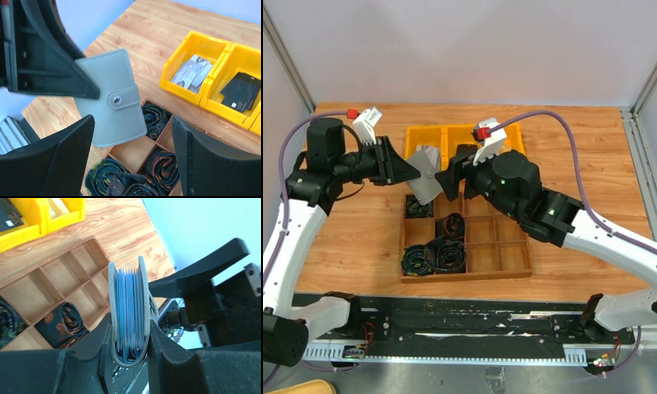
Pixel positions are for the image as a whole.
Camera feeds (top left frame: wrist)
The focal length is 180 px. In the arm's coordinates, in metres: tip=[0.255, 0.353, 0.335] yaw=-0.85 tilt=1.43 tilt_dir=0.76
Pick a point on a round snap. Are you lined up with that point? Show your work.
Round snap: pixel (117, 100)
Where the gripper would land if lowered vertically: (167, 169)
Gap right in the picture ~ -0.027 m
Gap up in the picture ~ 0.040 m
Picture right, in the arm's axes = (cos(yaw), sin(yaw)) = (cos(-0.85), sin(-0.85)) = (0.660, -0.751)
Picture up, in the arm's axes = (-sin(yaw), cos(yaw)) = (0.751, 0.660)
Move = gap right * picture right + gap up * picture up = -0.027 * (0.660, -0.751) + 0.040 * (0.751, 0.660) = (0.012, 0.047) m
New position = tip + move = (0.255, 0.353) + (0.012, 0.047) = (0.267, 0.400) m
Distance to move = sqrt(0.012**2 + 0.047**2) = 0.049 m
Lined up (within 0.02 m)? 0.049 >= 0.02, so no
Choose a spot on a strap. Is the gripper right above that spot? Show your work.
Strap: pixel (129, 102)
Where the gripper would land if lowered vertically: (167, 169)
Gap right in the picture ~ -0.015 m
Gap up in the picture ~ 0.039 m
Picture right, in the arm's axes = (cos(yaw), sin(yaw)) = (cos(-0.85), sin(-0.85)) = (0.660, -0.751)
Picture up, in the arm's axes = (-sin(yaw), cos(yaw)) = (0.751, 0.660)
Move = gap right * picture right + gap up * picture up = -0.015 * (0.660, -0.751) + 0.039 * (0.751, 0.660) = (0.019, 0.037) m
New position = tip + move = (0.255, 0.353) + (0.019, 0.037) = (0.274, 0.390) m
Distance to move = sqrt(0.019**2 + 0.037**2) = 0.042 m
Lined up (within 0.02 m)? 0.042 >= 0.02, so no
